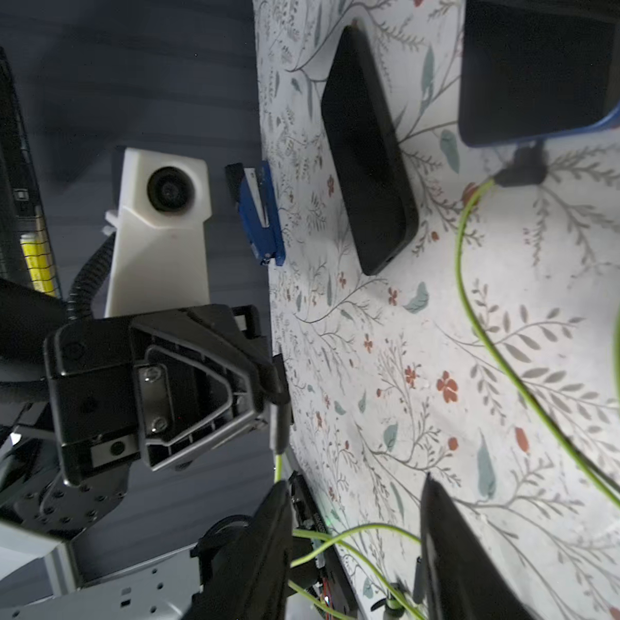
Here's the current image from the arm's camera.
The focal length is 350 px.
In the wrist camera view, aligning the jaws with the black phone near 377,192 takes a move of 0.009 metres to the right and 0.049 metres up.
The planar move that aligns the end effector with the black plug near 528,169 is 0.060 metres to the right and 0.072 metres up.
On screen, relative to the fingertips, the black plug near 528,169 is higher.
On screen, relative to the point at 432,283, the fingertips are lower.
